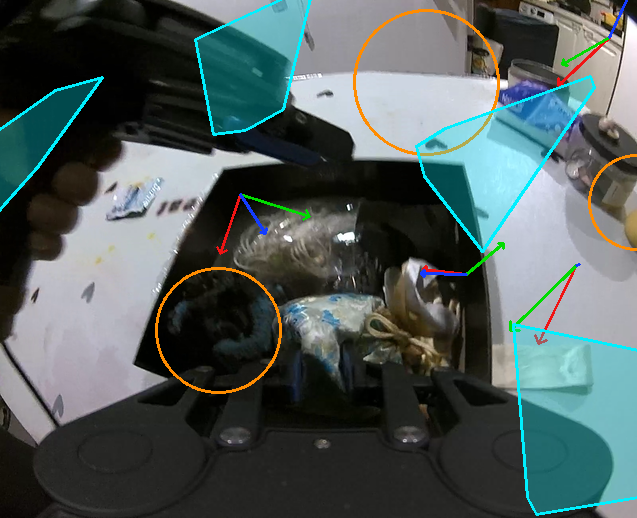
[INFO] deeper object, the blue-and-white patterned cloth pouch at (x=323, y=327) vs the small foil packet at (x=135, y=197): the small foil packet
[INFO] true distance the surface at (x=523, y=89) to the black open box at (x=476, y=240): 12 in
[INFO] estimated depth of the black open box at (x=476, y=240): 6 in
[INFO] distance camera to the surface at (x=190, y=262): 8 in
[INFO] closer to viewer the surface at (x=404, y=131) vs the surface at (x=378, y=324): the surface at (x=378, y=324)
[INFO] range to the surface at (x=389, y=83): 17 in
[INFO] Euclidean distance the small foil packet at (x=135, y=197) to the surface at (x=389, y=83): 18 in
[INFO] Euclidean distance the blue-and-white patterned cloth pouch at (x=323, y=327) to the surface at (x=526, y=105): 15 in
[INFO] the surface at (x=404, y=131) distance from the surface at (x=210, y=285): 12 in
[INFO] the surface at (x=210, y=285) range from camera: 7 in
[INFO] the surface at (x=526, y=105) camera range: 11 in
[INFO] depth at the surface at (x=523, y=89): 11 in
